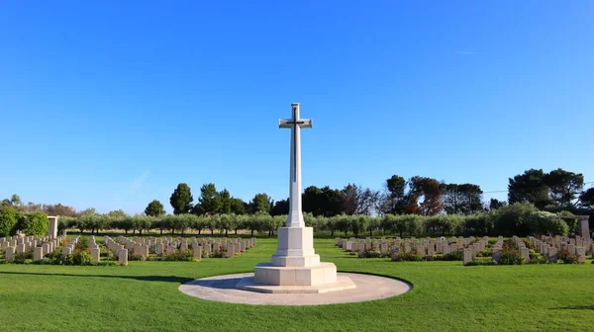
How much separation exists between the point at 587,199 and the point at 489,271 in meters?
61.4

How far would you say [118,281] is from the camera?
11711 millimetres

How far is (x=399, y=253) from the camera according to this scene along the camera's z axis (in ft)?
63.7

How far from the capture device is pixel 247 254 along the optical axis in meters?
24.5

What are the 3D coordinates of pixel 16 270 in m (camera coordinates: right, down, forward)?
(-10.10, 3.76, 14.88)

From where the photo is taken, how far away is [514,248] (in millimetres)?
19219

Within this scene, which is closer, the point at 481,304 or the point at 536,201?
the point at 481,304

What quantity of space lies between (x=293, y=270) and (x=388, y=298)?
272cm

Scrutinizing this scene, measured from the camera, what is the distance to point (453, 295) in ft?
30.9

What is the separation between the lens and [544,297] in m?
9.02

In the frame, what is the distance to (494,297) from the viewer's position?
9.15m

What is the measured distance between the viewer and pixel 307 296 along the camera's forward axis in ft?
31.9

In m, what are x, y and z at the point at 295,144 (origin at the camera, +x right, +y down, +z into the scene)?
(-0.04, -0.64, 12.45)

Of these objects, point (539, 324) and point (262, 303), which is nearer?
point (539, 324)

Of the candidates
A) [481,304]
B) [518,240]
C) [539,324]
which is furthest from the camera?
[518,240]

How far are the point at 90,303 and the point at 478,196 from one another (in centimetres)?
8049

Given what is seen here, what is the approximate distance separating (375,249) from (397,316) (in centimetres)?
1629

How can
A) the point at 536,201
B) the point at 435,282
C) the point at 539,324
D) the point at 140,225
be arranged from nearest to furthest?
the point at 539,324 < the point at 435,282 < the point at 140,225 < the point at 536,201

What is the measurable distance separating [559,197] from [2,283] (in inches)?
3029

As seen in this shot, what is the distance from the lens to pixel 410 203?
73.1 metres

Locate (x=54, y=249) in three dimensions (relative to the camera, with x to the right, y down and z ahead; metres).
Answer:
(-11.71, 4.05, 20.02)

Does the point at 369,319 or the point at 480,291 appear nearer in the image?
the point at 369,319

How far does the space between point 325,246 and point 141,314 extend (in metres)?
25.8
